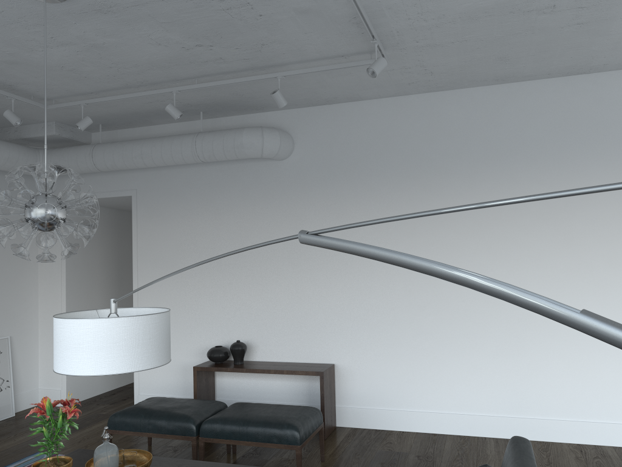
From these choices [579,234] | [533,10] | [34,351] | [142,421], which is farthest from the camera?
[34,351]

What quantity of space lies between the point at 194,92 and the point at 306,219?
5.41 ft

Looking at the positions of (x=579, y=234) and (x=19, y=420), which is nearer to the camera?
(x=579, y=234)

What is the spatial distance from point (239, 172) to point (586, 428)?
13.4ft

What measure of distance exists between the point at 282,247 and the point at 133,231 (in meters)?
1.83

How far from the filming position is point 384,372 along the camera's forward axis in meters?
5.21

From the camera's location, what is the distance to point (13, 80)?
453cm

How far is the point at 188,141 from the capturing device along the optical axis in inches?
216

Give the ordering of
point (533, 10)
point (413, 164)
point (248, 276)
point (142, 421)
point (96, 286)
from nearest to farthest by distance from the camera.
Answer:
point (533, 10) → point (142, 421) → point (413, 164) → point (248, 276) → point (96, 286)

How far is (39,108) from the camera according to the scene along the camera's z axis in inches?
211

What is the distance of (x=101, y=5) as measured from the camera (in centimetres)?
326

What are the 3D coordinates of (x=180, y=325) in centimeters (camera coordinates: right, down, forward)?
(-143, 101, 592)

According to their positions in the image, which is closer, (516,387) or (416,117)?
(516,387)

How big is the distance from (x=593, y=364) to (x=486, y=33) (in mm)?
2939

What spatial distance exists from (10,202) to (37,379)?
4.53m

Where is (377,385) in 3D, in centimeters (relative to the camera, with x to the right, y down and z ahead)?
(65, 147, 523)

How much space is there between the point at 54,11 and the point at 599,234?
4.53 metres

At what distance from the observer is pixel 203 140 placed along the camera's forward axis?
17.8 ft

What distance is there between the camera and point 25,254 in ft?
9.26

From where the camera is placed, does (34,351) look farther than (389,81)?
Yes

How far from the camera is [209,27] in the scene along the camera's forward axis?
3615 mm

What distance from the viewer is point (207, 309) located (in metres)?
5.83

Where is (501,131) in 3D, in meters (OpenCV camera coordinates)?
(1.75, -0.94, 4.96)
